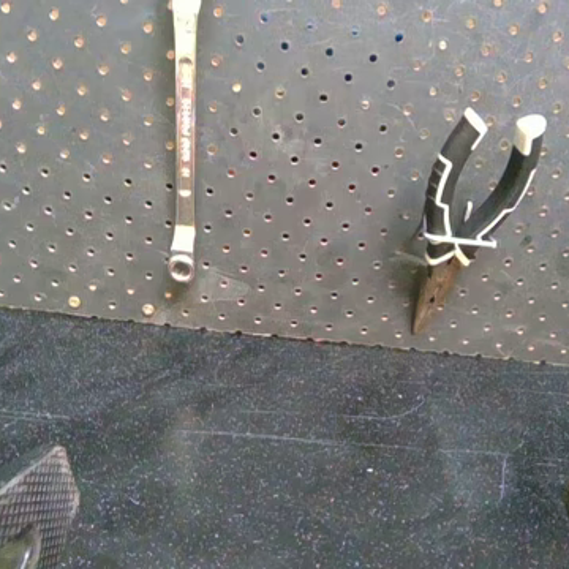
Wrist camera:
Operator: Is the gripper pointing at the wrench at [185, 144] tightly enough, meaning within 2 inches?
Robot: no
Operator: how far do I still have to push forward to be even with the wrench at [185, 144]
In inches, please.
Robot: 9.5
